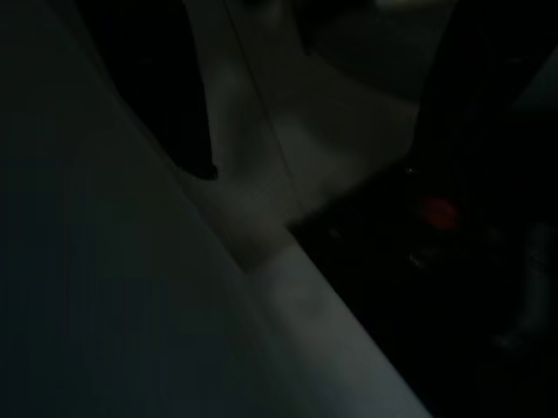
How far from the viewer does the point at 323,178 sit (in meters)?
0.879

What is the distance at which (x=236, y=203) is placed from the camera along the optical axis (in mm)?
850

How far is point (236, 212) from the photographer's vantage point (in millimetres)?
852

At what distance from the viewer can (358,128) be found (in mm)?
825

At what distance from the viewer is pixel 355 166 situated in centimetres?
88.7

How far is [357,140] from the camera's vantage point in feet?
2.820

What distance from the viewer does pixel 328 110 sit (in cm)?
75.6

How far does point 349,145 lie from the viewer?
0.872 m
